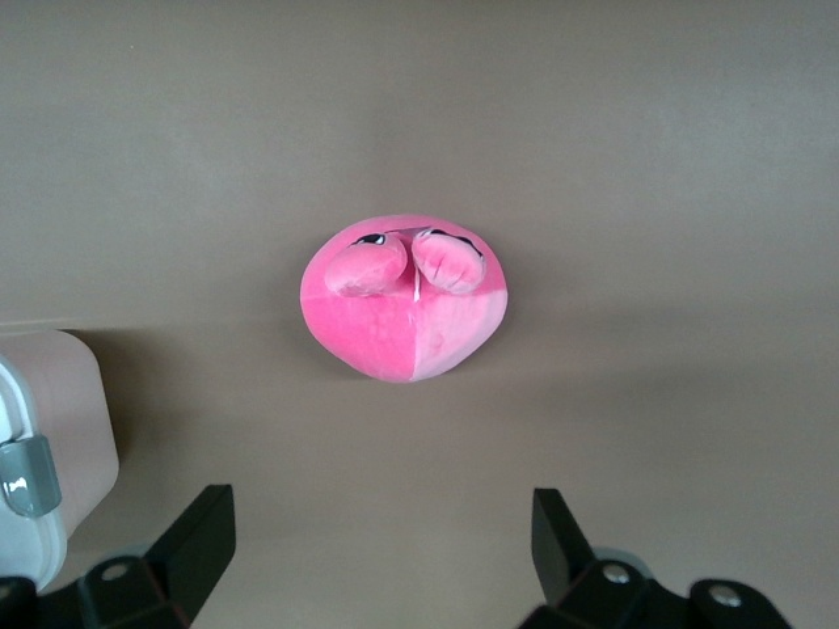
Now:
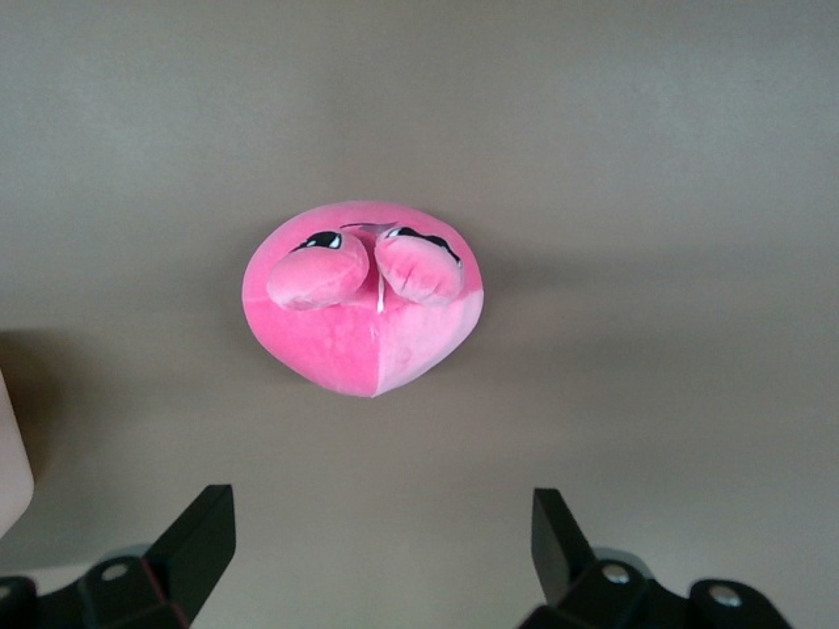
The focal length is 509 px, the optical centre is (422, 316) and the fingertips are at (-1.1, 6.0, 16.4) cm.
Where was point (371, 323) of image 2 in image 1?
[409, 310]
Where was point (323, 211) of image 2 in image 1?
[369, 222]
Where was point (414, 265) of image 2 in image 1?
[444, 256]
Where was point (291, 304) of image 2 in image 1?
[344, 289]
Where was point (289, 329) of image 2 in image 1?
[339, 319]
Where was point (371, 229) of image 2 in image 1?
[409, 233]
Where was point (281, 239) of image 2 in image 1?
[333, 245]
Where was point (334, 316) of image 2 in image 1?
[378, 305]
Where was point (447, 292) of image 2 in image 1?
[471, 279]
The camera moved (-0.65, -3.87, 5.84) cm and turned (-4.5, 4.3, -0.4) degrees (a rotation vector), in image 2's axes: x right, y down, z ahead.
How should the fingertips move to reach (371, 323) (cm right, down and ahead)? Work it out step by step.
Same point in image 1: (409, 310)
Lens distortion: small
Corrected for the turn = (409, 310) rotated by (4.5, -4.3, 0.4) degrees = (371, 270)
Shift in y = 270 - 323 = -53 px
Pixels from centre = 270 - 316 = -46 px
Depth = (focal length · move down - pixels from centre · move ahead) / shift = (509 · (-3.87) - (-46) · 5.84) / (-53) = (-1969.83 - (-268.64)) / (-53) = -1701.19 / (-53) = 32.1 cm
Right of the camera = (x - centre x) · depth / focal length = (371 - 422) · 32.1 / 509 = -3.2 cm
Down from the camera = (y - centre y) · depth / focal length = (323 - 316) · 32.1 / 509 = 0.4 cm
From the fingertips = (right, down, depth) - fingertips = (-3.2, 0.4, 32.1) - (-1.1, 6.0, 16.4) = (-2.1, -5.6, 15.7) cm
Between the fingers? no
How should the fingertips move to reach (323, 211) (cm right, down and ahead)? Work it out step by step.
Same point in image 1: (369, 222)
Lens distortion: small
Corrected for the turn = (369, 222) rotated by (4.5, -4.3, 0.4) degrees = (329, 178)
Shift in y = 178 - 211 = -33 px
Pixels from centre = 178 - 316 = -138 px
Depth = (focal length · move down - pixels from centre · move ahead) / shift = (509 · (-3.87) - (-138) · 5.84) / (-33) = (-1969.83 - (-805.92)) / (-33) = -1163.91 / (-33) = 35.3 cm
Right of the camera = (x - centre x) · depth / focal length = (323 - 422) · 35.3 / 509 = -6.9 cm
Down from the camera = (y - centre y) · depth / focal length = (211 - 316) · 35.3 / 509 = -7.3 cm
From the fingertips = (right, down, depth) - fingertips = (-6.9, -7.3, 35.3) - (-1.1, 6.0, 16.4) = (-5.8, -13.3, 18.9) cm
Between the fingers? no
